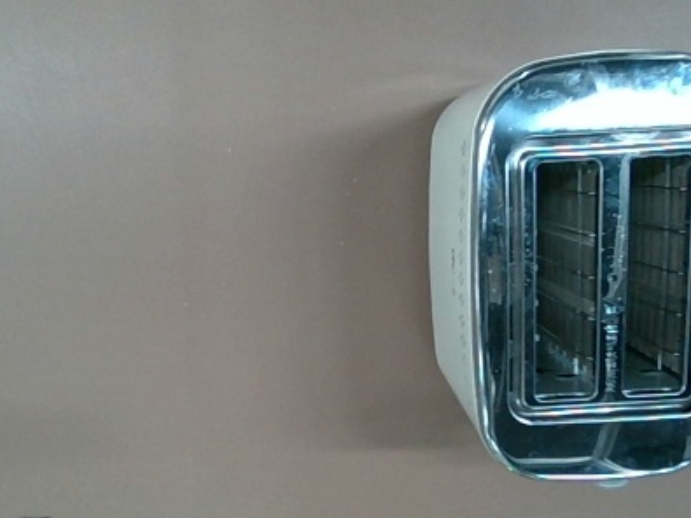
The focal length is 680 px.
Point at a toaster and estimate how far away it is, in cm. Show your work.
Pixel: (588, 193)
Edges: (587, 55), (587, 478)
Apparent size = 478 - 55 = 423 px
Physical size ~ 24.6 cm
Distance = focal length * physical size / apparent size = 680 * 24.6 / 423 = 39.5 cm
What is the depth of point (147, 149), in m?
0.55
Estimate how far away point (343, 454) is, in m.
0.59
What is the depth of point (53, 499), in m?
0.60
